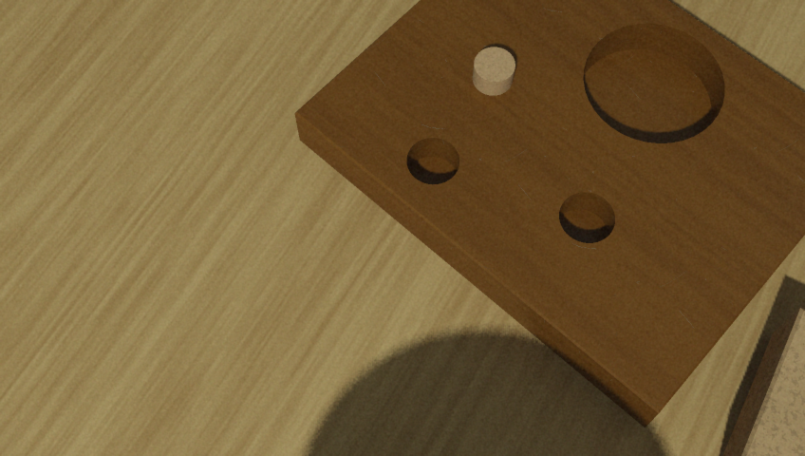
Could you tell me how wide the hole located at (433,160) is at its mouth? Approx. 14 millimeters.
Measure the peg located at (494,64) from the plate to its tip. Approx. 7 millimeters.
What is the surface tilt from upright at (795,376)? Approx. 90°.
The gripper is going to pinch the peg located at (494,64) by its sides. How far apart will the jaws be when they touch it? Approx. 11 millimeters.
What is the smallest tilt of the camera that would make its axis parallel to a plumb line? Approx. 24°.
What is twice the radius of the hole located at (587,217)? Approx. 14 millimeters.
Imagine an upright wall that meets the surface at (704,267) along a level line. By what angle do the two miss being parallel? Approx. 90°.
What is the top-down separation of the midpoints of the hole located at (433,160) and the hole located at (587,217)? Approx. 41 millimeters.
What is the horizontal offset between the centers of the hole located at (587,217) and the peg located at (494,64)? Approx. 46 millimeters.
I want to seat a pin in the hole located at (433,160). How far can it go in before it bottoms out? Approx. 10 millimeters.
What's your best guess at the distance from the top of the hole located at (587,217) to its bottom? Approx. 10 millimeters.
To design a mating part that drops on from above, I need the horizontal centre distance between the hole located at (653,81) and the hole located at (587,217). Approx. 45 millimeters.
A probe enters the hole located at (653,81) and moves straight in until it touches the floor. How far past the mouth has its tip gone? Approx. 12 millimeters.
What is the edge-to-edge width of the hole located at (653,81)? Approx. 37 millimeters.
